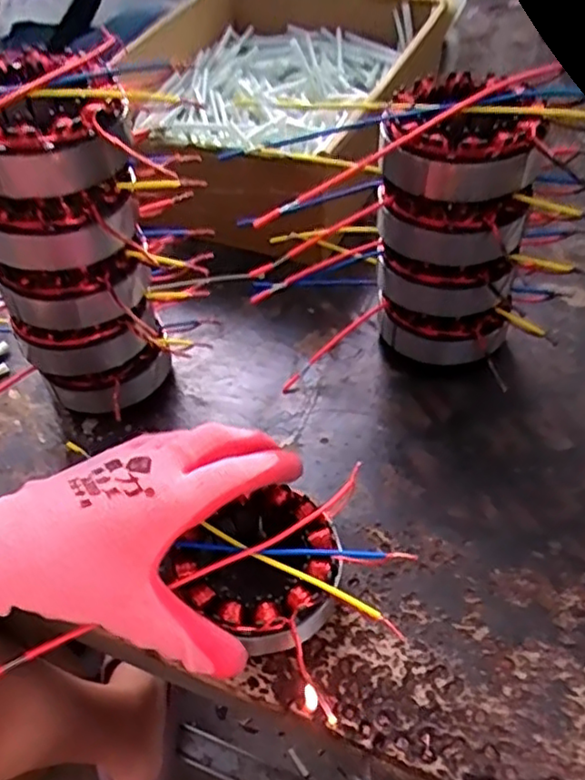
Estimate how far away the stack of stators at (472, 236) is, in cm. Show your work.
Opposite edges: (465, 73), (456, 365)
Real span ≈ 18.2 cm
Apparent span = √((465 - 456)² + (365 - 73)²) = 292 px
Focal length ≈ 640 px
Depth = focal length · real span / apparent span = 640 · 18.2 / 292 = 39.9 cm
